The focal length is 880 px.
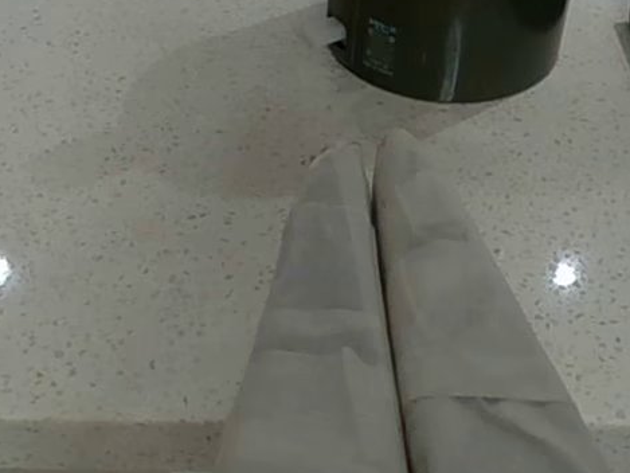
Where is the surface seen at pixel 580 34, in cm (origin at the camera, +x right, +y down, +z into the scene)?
(16.7, -12.6, 54.7)

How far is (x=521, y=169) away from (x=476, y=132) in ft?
0.120

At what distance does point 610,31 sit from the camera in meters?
0.550

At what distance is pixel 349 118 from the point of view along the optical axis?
0.478m

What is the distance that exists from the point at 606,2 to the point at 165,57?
0.290 m

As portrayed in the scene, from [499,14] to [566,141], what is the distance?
7.7 cm

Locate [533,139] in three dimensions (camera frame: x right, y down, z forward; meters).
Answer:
(0.118, -0.052, 0.470)

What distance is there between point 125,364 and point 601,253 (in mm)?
221

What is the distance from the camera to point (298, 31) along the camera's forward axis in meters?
0.542

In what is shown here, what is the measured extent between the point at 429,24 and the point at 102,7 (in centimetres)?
22.3

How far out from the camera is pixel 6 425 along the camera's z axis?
33.7 cm

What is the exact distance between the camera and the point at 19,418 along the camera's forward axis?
0.336 meters

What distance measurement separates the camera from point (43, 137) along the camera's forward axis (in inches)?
17.99

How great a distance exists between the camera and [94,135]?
460 mm

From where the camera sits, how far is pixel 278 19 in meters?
0.549

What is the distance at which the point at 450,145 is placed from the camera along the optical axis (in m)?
0.465

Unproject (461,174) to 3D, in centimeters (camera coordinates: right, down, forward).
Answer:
(7.5, -3.2, 44.8)
